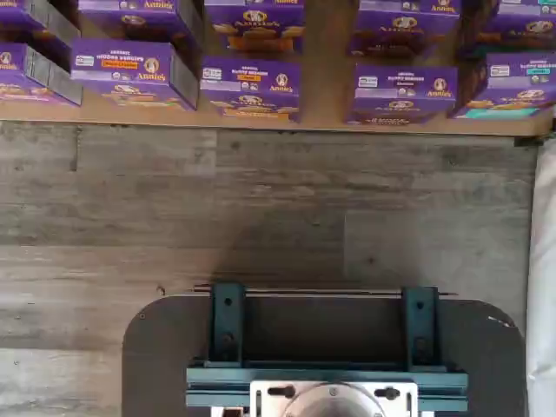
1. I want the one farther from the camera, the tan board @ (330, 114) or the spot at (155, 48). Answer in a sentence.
Of the tan board @ (330, 114) and the spot at (155, 48), the camera is farther from the tan board @ (330, 114).
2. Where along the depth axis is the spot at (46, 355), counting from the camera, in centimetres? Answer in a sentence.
The z-distance from the camera to the spot at (46, 355) is 101.5 centimetres.
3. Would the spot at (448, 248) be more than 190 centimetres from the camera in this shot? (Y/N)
N
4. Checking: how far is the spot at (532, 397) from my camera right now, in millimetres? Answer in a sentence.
The spot at (532, 397) appears at a camera distance of 968 millimetres.
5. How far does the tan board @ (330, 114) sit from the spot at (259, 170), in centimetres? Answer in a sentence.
The distance from the spot at (259, 170) to the tan board @ (330, 114) is 17.7 centimetres.
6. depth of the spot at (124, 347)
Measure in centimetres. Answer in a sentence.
The distance between the lens and the spot at (124, 347) is 67.2 centimetres.
